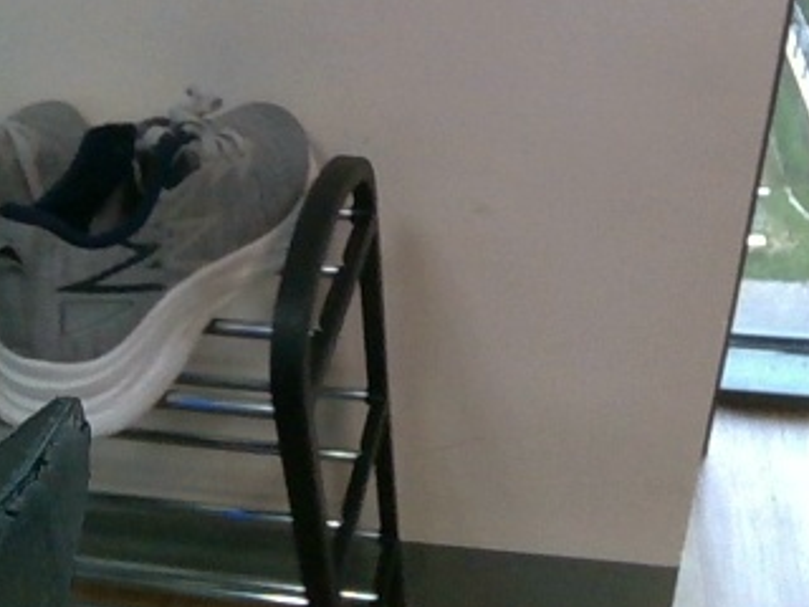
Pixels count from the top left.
Sideways, where's the shoes at <135, 259> compared to the fingertips? (Unit: centimetres) Approximately 15 cm left.
How far to go forward till I'm level with the shoes at <135, 259>? (Unit: centimetres) Approximately 32 cm.
